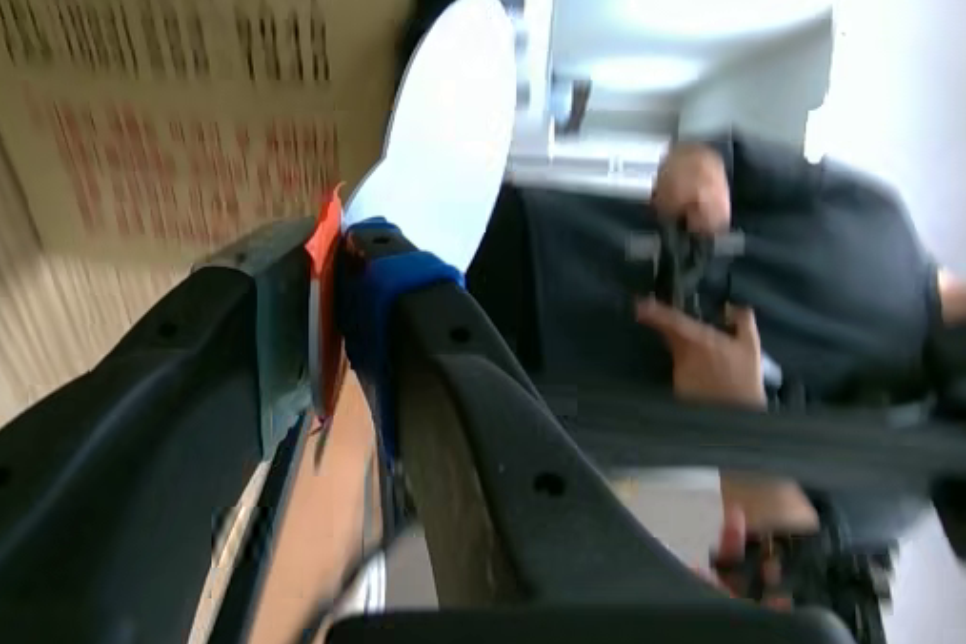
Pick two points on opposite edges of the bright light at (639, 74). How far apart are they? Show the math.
Real size ≈ 47.1 cm
Edges: (589, 74), (700, 74)
Apparent size = 700 - 589 = 111 px
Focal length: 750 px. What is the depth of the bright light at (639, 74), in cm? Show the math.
Depth = focal length × real size / apparent size = 750 × 47.1 / 111 = 318.2 cm
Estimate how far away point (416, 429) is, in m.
0.089
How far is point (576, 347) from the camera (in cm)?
96.9
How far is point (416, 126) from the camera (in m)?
0.140
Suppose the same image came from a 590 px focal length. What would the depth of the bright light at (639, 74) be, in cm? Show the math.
Depth = focal length × real size / apparent size = 590 × 47.1 / 111 = 250.4 cm
